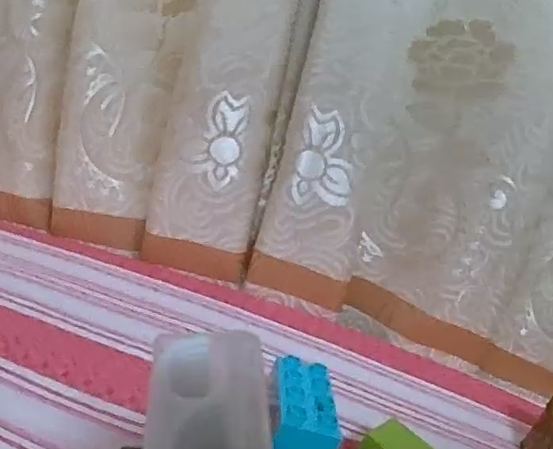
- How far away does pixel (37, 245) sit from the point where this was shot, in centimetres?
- 39.6 cm
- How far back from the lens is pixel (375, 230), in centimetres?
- 44.2 cm
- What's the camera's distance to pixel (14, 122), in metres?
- 0.400 m
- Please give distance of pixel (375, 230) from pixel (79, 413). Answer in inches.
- 12.1 in
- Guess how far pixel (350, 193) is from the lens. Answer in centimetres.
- 39.7 cm
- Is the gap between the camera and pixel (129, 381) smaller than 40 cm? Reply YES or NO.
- YES
